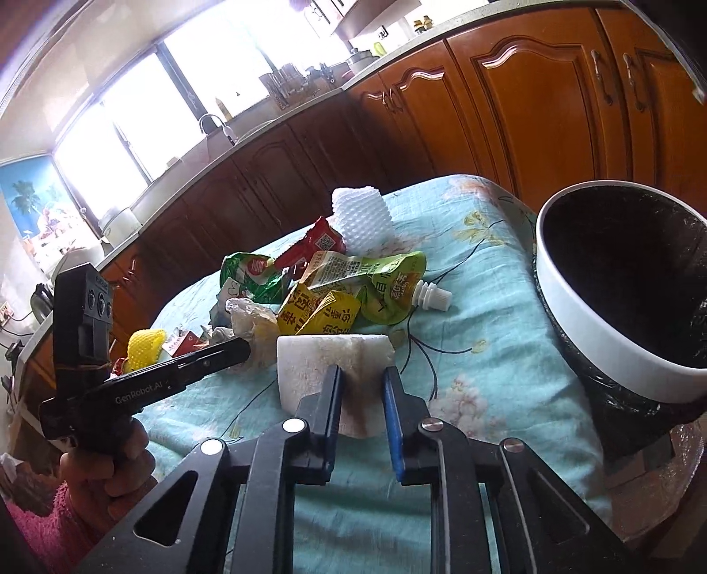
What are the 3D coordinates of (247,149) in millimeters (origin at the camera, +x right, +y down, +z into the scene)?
(-587, -803, 1180)

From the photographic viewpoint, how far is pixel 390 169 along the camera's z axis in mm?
1398

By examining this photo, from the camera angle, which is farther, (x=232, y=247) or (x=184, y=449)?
(x=232, y=247)

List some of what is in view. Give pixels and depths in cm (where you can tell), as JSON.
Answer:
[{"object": "white foam block", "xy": [326, 357], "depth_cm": 13.4}, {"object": "green spouted pouch", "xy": [380, 283], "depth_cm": 20.7}, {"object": "black liner", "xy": [618, 283]}]

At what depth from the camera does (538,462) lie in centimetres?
5.7

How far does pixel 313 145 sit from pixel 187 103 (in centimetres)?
122.0

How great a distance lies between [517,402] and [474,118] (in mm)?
817

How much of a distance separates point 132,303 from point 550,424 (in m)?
1.377

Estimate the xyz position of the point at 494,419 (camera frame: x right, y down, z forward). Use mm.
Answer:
(71, 61, 121)

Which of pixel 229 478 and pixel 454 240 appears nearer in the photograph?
pixel 229 478

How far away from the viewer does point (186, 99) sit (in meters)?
1.288

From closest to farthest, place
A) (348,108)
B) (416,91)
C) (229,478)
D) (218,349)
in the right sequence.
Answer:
1. (229,478)
2. (218,349)
3. (416,91)
4. (348,108)

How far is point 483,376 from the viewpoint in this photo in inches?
5.59

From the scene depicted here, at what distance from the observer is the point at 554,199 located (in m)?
0.168

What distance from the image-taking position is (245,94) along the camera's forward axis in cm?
136.9

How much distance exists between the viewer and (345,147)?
1331mm

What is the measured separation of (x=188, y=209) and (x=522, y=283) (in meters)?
1.564

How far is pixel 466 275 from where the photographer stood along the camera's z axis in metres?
0.204
